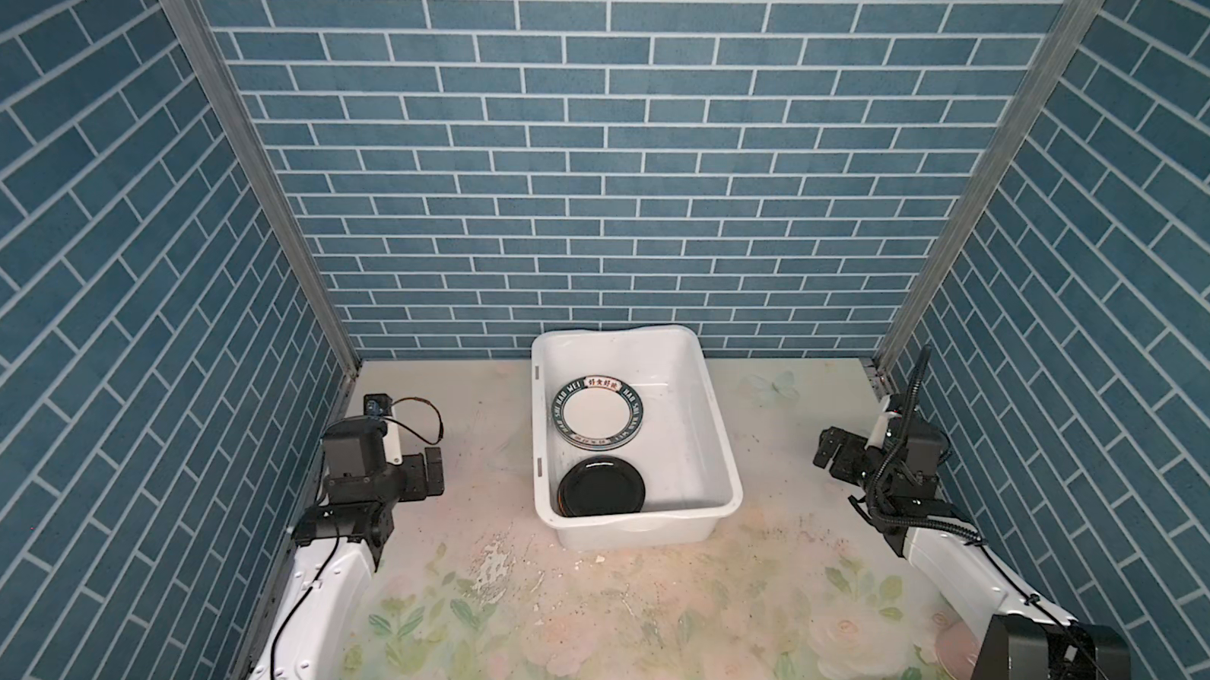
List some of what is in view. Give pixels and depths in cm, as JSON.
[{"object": "green rimmed white plate", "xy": [594, 412], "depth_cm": 111.7}]
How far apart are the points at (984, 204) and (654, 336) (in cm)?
60.9
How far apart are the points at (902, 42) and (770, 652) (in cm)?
90.8
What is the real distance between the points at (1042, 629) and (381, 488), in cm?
65.5
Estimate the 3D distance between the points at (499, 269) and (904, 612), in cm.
92.3
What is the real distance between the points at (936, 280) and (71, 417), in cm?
134.7
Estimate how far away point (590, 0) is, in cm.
75.5
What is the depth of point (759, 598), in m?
0.902
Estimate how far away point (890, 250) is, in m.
1.059
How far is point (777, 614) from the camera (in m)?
0.884
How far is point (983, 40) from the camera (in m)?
0.799
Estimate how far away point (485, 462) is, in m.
1.064
